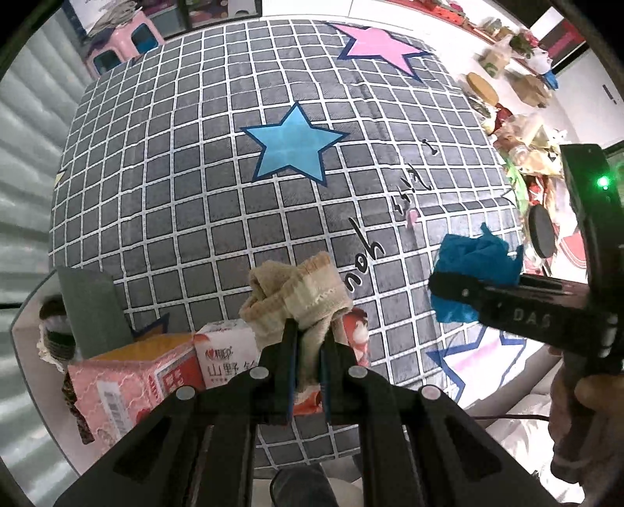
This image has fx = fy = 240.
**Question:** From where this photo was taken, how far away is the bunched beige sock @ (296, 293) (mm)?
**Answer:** About 107 mm.

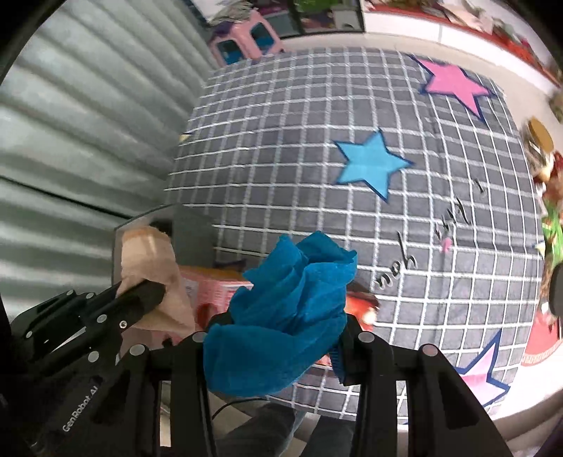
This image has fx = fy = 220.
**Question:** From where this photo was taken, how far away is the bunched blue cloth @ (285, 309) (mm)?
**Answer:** About 90 mm.

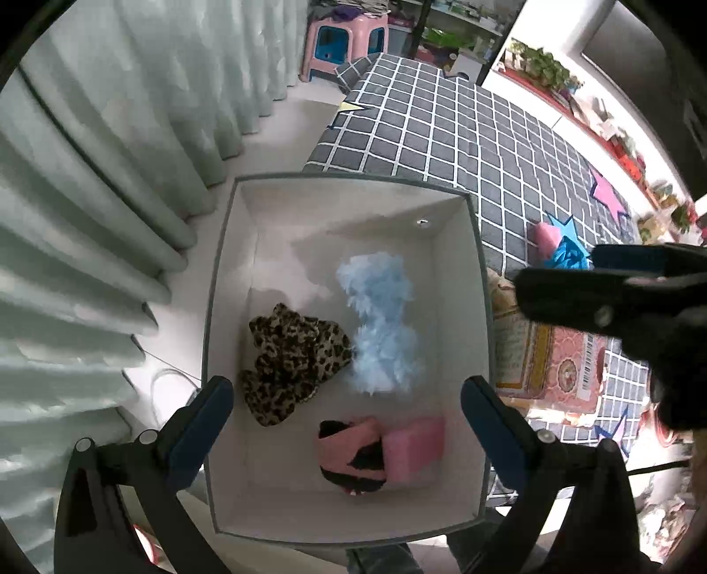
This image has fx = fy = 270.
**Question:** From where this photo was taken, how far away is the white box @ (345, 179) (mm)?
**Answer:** About 207 mm.

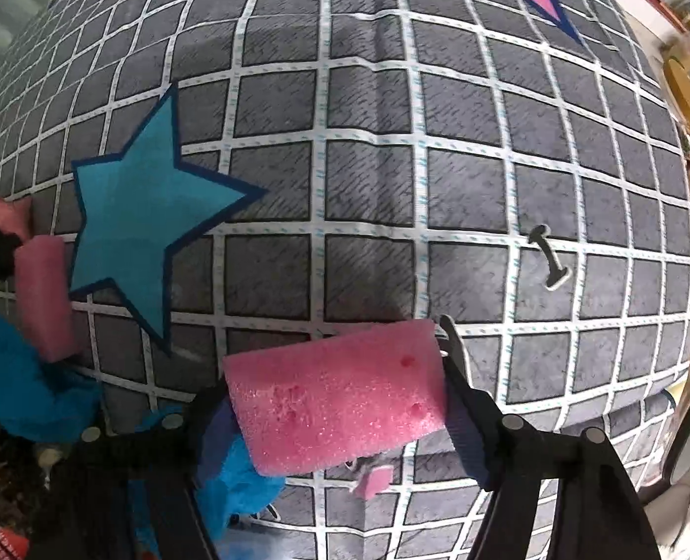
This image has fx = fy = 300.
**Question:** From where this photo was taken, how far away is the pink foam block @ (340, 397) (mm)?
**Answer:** About 92 mm.

